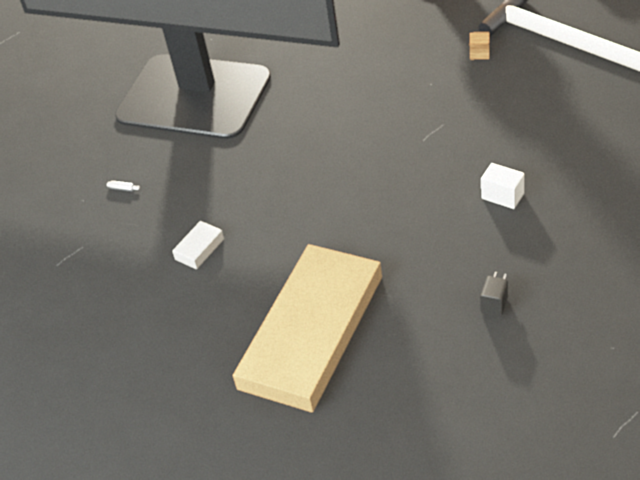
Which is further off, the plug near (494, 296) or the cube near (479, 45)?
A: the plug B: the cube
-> B: the cube
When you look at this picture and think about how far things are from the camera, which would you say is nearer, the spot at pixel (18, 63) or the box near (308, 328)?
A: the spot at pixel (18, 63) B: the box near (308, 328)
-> B: the box near (308, 328)
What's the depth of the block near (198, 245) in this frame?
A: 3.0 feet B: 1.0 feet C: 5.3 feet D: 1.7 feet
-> C: 5.3 feet
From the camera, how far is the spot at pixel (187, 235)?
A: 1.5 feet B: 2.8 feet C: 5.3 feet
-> C: 5.3 feet
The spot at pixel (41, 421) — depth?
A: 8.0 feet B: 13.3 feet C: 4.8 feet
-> C: 4.8 feet
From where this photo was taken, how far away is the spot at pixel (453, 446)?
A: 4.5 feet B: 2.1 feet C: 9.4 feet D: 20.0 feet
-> A: 4.5 feet
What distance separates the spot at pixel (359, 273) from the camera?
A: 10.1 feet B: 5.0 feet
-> B: 5.0 feet
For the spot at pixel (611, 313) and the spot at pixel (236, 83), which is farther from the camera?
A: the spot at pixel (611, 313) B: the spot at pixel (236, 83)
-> B: the spot at pixel (236, 83)
